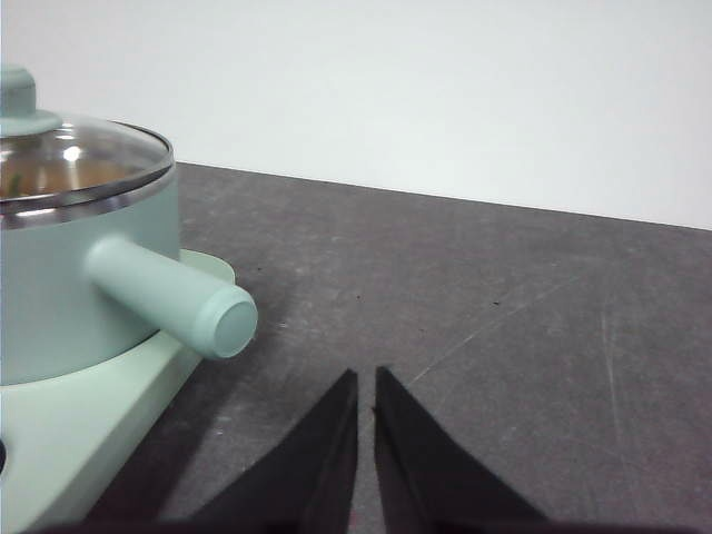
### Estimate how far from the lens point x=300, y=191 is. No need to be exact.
69 centimeters

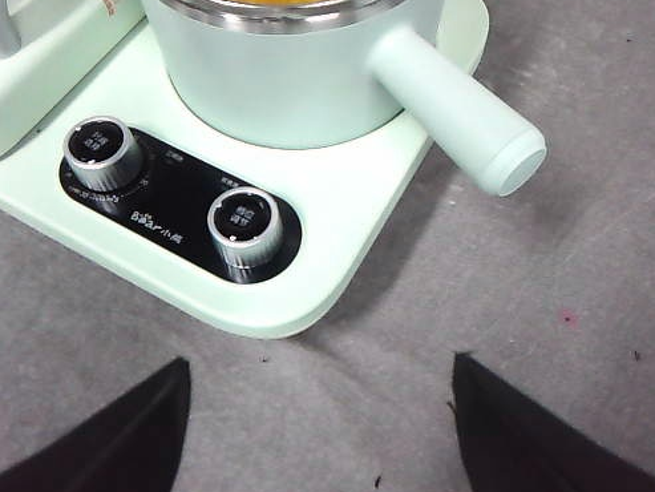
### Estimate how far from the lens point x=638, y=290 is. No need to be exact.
33 centimeters

